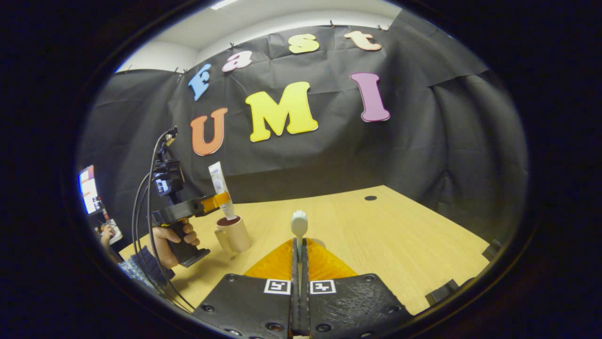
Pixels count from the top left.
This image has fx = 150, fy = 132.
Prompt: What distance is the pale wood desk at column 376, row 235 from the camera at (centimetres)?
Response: Roughly 33.8 centimeters.

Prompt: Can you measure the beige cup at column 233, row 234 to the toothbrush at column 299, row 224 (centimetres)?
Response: Around 28.5 centimeters.

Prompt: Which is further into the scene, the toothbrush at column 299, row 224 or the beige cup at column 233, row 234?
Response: It's the beige cup.

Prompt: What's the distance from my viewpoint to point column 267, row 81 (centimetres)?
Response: Depth: 71.1 centimeters.

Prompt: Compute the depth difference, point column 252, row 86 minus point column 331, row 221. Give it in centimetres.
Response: Point column 252, row 86 is 25.9 centimeters farther back.

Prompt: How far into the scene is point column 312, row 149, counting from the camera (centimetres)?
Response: Point column 312, row 149 sits about 71.1 centimeters away.

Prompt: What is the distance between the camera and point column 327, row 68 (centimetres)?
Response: Point column 327, row 68 sits about 64.3 centimeters away.

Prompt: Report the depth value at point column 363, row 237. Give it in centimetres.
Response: Roughly 34.8 centimeters from the viewpoint.

